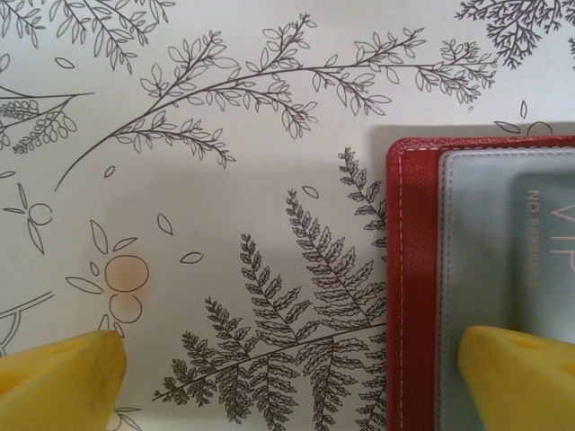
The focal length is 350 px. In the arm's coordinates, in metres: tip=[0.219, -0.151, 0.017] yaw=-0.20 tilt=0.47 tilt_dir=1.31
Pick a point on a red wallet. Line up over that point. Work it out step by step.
Red wallet: at (414, 156)
Going straight down, the gripper lands at: (296, 335)
Offset right in the image ≈ 0.032 m
Offset up in the image ≈ 0.050 m
Image right, in the arm's axes = (cos(yaw), sin(yaw)) = (cos(-0.20), sin(-0.20)) = (0.980, -0.199)
Image up, in the arm's axes = (-sin(yaw), cos(yaw)) = (0.199, 0.980)
Move = offset right · image right + offset up · image up = 0.032 · (0.980, -0.199) + 0.050 · (0.199, 0.980) = (0.041, 0.043) m
Target = tip + move = (0.219, -0.151) + (0.041, 0.043) = (0.260, -0.108) m
Distance to move = √(0.041² + 0.043²) = 0.059 m
Lined up already (within 0.02 m)? 0.059 ≥ 0.02, so no
